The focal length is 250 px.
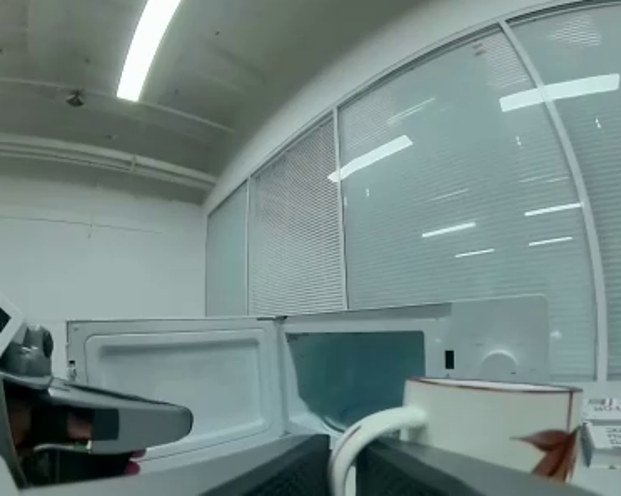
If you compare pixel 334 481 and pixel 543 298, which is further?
pixel 543 298

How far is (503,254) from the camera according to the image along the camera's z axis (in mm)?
764

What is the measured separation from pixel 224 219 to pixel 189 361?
2.516m

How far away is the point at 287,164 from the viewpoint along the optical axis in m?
1.971

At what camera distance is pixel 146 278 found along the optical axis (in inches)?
105.22

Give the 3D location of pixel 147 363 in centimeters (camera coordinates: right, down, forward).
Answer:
(-25.4, 16.1, 32.9)

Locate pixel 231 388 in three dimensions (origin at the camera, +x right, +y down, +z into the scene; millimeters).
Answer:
(-145, 237, 389)

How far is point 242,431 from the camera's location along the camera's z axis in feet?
1.197

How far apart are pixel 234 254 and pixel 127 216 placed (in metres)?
1.540

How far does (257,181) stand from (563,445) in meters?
2.417

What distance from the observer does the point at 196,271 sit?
301.4 centimetres

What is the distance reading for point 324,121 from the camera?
1731mm

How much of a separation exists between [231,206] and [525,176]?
8.110 ft

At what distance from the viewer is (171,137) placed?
9.757 feet

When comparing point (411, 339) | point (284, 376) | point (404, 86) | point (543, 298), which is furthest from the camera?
point (404, 86)

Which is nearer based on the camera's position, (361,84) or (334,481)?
(334,481)

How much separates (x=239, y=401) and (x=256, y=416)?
0.045 meters

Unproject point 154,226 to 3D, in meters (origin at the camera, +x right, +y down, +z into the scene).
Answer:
(-1.862, -0.324, 2.901)

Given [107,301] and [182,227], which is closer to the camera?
[107,301]

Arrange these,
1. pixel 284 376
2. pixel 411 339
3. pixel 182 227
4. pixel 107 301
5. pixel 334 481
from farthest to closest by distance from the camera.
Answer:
pixel 182 227
pixel 107 301
pixel 284 376
pixel 411 339
pixel 334 481

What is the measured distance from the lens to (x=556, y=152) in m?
0.679

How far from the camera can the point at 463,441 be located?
6.5cm

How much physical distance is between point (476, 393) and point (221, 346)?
413 millimetres
